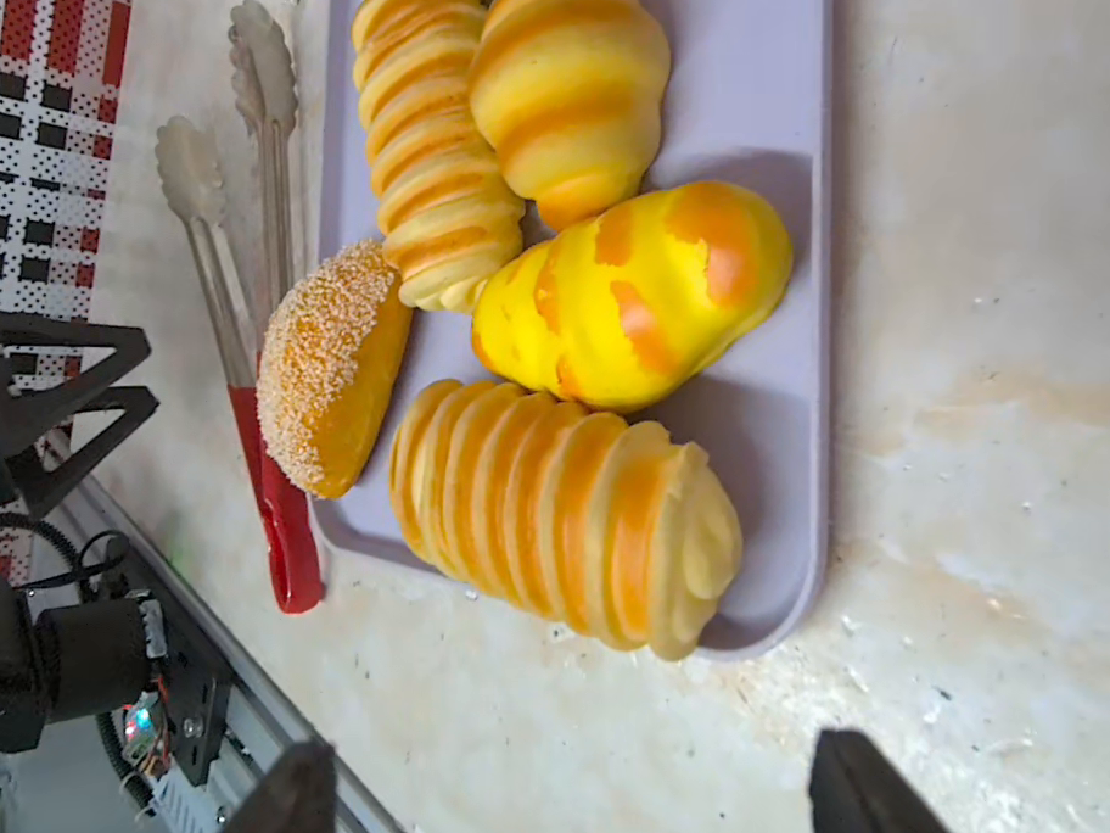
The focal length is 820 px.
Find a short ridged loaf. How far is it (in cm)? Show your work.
Location: (553, 501)
Edge pixels: (523, 609), (603, 413)
Apparent size = √((603 − 523)² + (609 − 413)²) = 212 px
Physical size ≈ 6.1 cm
Depth = focal length × physical size ÷ apparent size = 820 × 6.1 ÷ 212 = 23.6 cm
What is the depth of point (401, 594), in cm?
36.3
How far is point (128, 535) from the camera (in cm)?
58.8
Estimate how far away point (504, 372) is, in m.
0.28
